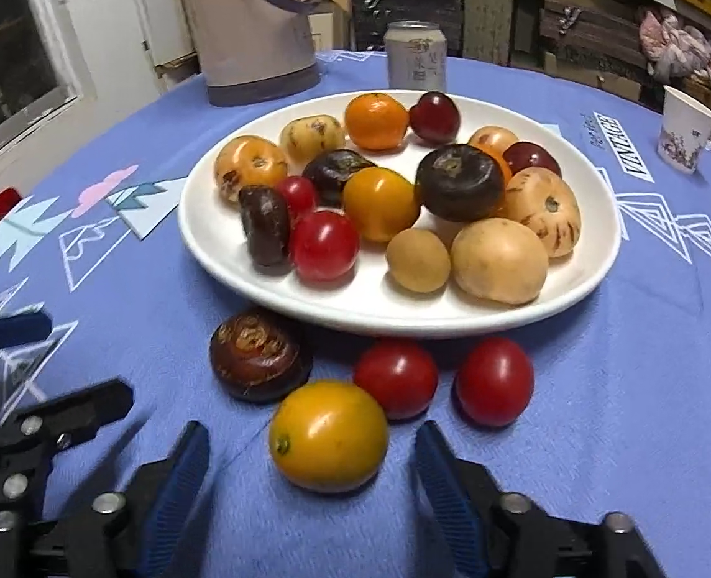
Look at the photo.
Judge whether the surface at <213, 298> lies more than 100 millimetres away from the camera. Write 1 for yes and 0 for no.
1
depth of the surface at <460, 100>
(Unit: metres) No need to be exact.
0.29
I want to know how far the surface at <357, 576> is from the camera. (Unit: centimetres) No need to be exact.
10
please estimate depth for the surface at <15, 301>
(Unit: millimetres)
206
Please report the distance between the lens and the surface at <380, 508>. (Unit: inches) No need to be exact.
5
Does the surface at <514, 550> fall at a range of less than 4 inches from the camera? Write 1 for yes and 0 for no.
1
